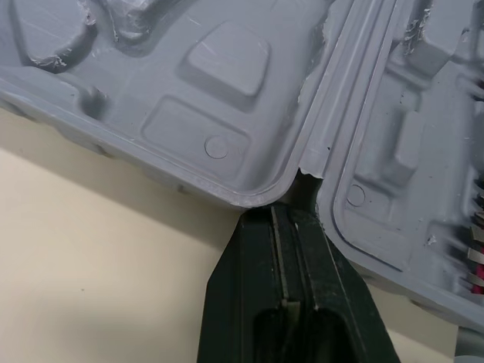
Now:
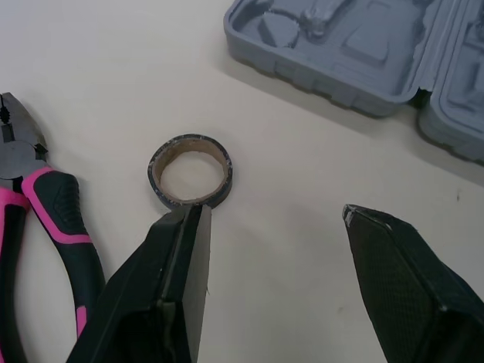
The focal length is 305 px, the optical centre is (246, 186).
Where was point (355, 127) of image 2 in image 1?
[189, 229]
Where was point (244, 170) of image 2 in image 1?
out of view
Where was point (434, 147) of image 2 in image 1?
hidden
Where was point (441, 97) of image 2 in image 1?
[337, 197]
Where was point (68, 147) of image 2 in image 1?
out of view
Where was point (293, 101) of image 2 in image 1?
[74, 174]
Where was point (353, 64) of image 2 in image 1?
[199, 100]
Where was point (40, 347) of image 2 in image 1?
out of view
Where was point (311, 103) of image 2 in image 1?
[110, 179]
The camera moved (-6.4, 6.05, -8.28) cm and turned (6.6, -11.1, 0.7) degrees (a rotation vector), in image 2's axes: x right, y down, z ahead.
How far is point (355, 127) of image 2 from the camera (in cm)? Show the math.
In image 1: (189, 229)
Lens distortion: small
Without the rotation = (189, 229) rotated by (-6.6, 11.1, -0.7) degrees = (249, 265)
Parallax in y = 265 - 127 = 138 px
Pixels from centre = 265 - 186 = 79 px
Depth = (focal length × move down - pixels from centre × move ahead) / parallax = (305 × 6.05 - 79 × (-8.28)) / 138 = (1845.25 - (-654.12)) / 138 = 2499.37 / 138 = 18.1 cm
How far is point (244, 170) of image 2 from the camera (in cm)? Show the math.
In image 1: out of view, so can't triangulate
Depth by eye ≈ 17.0 cm
